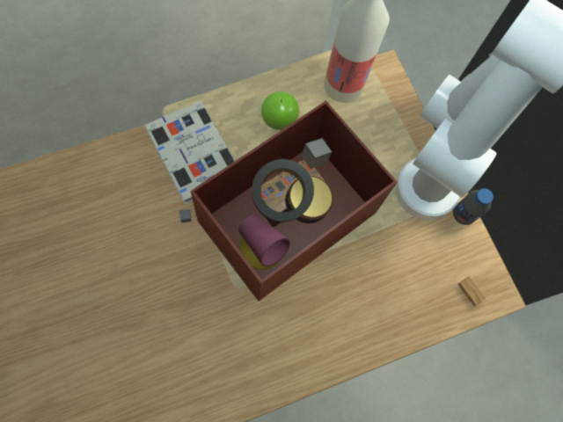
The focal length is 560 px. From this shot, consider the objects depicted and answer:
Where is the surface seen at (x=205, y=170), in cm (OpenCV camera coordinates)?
(-15.2, -8.2, 112.9)

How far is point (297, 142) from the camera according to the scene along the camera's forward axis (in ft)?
3.646

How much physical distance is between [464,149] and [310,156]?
275 millimetres

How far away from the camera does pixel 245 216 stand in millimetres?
1126

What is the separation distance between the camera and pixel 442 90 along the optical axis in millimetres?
1074

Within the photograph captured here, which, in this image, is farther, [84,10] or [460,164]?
[84,10]

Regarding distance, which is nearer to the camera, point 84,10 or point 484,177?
point 84,10

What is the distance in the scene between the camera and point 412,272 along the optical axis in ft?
3.657

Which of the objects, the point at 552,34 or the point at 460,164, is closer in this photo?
the point at 552,34

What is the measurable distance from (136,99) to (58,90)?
0.235 meters

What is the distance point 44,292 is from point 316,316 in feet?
1.682

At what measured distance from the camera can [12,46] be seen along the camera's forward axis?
126.2 cm

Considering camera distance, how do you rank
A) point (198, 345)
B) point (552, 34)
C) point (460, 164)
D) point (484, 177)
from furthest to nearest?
point (484, 177) > point (198, 345) > point (460, 164) > point (552, 34)

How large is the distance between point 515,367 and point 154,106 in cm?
136.3

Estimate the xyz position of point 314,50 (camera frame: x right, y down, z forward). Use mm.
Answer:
(102, -498, 1752)

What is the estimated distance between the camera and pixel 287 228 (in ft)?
3.687

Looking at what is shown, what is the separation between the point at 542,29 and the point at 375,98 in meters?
0.482

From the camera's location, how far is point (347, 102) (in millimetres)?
1227

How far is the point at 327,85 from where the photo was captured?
1.209m

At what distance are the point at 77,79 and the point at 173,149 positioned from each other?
0.490m

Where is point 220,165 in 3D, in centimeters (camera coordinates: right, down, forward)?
(-12.3, -9.1, 113.5)

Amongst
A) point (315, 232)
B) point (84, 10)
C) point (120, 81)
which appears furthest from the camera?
point (120, 81)

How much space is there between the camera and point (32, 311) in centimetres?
104.3
